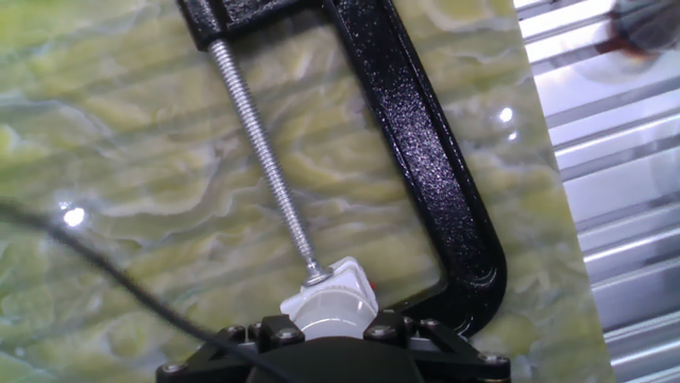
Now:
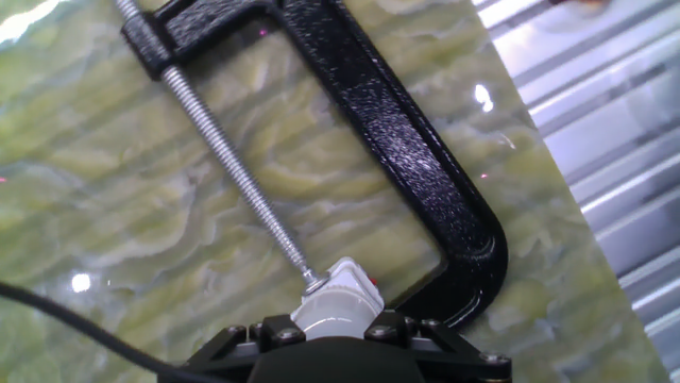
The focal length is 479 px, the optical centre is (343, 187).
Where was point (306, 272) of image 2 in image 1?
[311, 264]
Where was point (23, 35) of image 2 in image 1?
out of view
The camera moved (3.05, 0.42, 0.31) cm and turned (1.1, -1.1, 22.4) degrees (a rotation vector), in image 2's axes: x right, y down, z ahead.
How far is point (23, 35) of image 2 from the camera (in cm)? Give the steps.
Same point in image 1: out of view, so can't triangulate
Estimated depth ~ 34.1 cm
